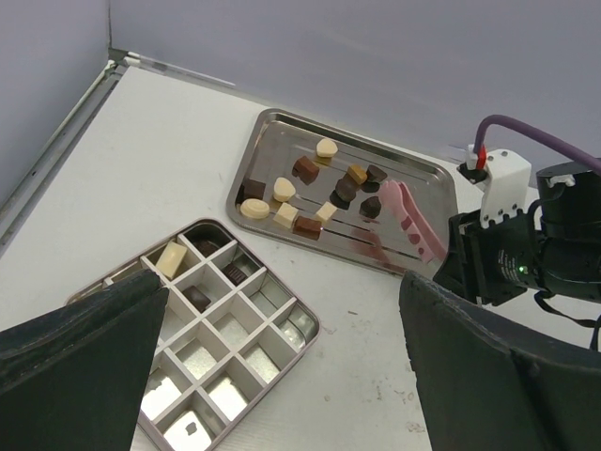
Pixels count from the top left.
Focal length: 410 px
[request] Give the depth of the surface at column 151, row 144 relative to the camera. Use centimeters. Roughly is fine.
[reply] Approximately 57 centimeters.
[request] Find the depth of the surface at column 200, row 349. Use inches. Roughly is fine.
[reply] Approximately 16 inches.
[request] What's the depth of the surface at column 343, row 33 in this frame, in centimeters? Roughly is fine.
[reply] Approximately 63 centimeters.
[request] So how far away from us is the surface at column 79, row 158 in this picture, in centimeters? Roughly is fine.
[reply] Approximately 52 centimeters.
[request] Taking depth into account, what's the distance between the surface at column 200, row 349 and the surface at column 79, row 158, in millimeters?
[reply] Approximately 305 millimeters.
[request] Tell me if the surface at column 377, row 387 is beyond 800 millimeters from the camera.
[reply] Nope.
